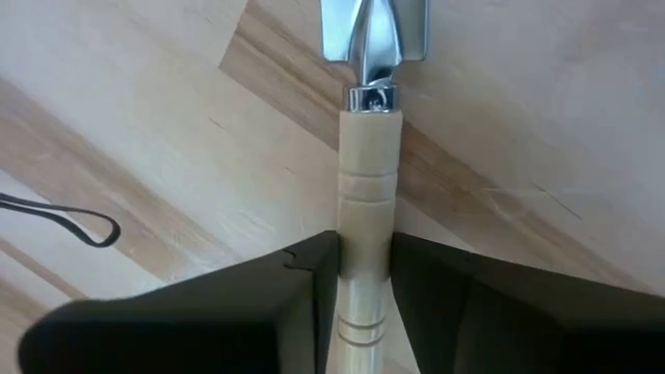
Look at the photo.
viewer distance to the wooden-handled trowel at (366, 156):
8.3 cm
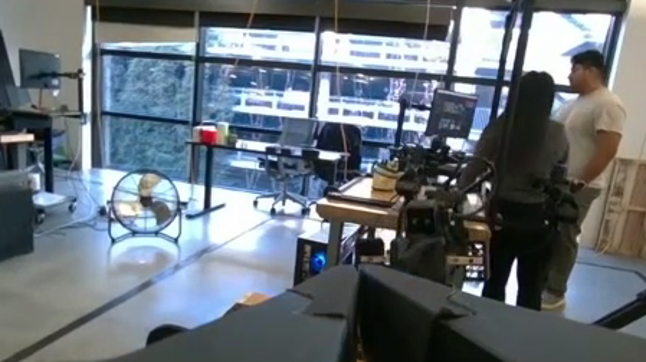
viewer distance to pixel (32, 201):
325.8 cm
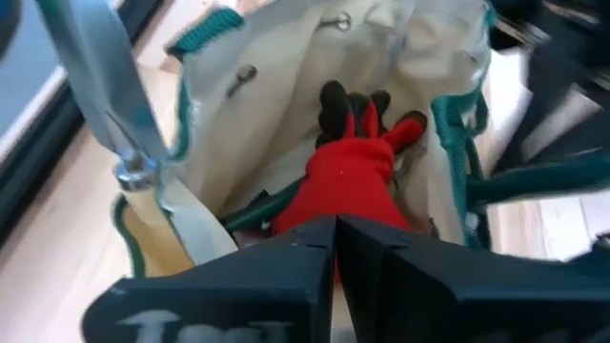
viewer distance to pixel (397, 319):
6.1 cm
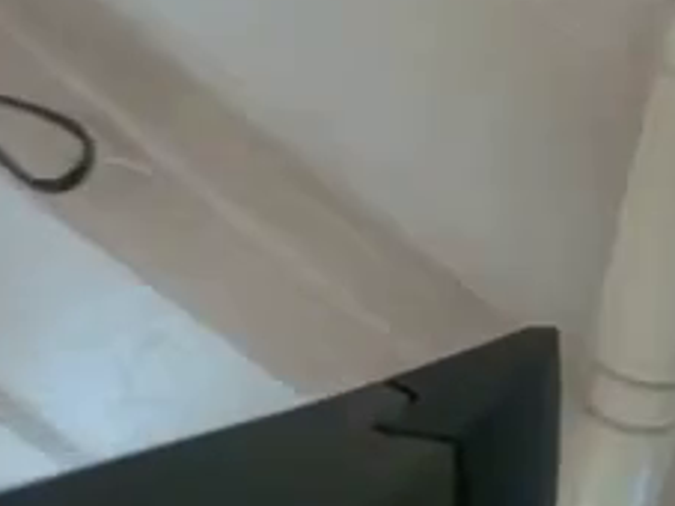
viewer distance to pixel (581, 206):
13.8 cm
